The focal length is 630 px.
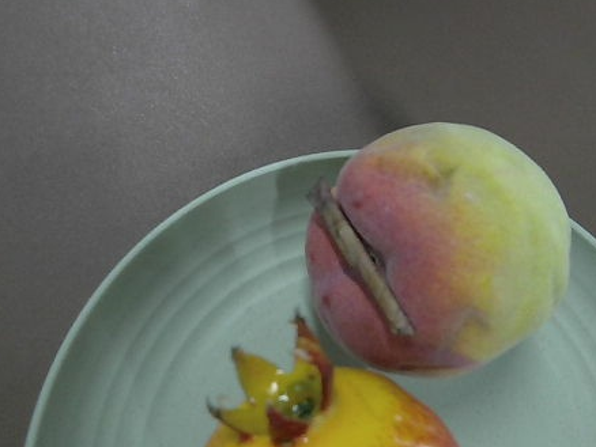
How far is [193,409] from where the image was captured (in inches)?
8.93

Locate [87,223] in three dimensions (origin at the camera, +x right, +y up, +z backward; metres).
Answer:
(-0.082, 0.000, -0.245)

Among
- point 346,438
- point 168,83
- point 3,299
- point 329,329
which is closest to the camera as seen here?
point 346,438

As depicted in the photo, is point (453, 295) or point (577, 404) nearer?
point (453, 295)

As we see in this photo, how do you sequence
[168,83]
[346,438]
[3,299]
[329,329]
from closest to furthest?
[346,438], [329,329], [3,299], [168,83]

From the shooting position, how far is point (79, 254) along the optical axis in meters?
0.242

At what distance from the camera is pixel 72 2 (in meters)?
0.266

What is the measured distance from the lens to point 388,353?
0.186m

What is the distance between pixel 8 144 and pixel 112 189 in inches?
1.78

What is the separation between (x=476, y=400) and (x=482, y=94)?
0.129 m

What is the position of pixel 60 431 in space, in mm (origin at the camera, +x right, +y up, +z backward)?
(-75, -66, -204)

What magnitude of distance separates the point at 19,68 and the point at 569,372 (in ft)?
0.819

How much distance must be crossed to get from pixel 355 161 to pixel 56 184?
0.125 m

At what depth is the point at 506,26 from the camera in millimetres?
285

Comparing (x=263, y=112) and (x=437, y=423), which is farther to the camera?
(x=263, y=112)

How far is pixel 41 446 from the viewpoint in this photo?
0.651 feet

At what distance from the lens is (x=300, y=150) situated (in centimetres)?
26.1

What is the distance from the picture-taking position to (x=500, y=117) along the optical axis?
0.274 m

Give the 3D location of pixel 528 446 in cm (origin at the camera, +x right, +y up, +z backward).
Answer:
(8.6, -8.3, -23.8)

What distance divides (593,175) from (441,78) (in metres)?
0.079

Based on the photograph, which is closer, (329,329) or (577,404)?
(329,329)

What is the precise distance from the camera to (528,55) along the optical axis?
0.928 feet

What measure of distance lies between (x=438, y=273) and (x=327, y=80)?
126 mm
